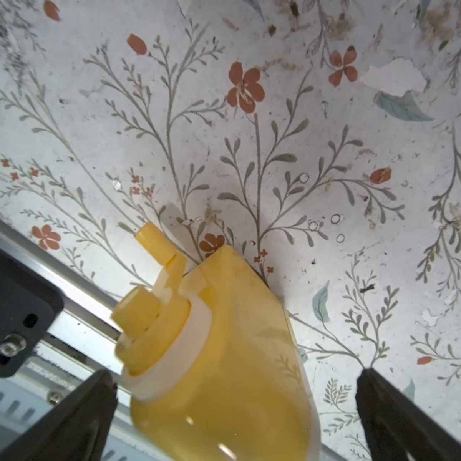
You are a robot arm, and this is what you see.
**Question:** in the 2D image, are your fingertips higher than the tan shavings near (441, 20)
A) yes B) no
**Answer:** B)

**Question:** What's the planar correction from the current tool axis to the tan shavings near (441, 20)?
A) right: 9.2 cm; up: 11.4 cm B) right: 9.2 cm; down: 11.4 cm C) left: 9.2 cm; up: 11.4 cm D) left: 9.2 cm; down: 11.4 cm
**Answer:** A)

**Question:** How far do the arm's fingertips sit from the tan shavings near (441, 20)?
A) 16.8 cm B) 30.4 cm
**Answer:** A)

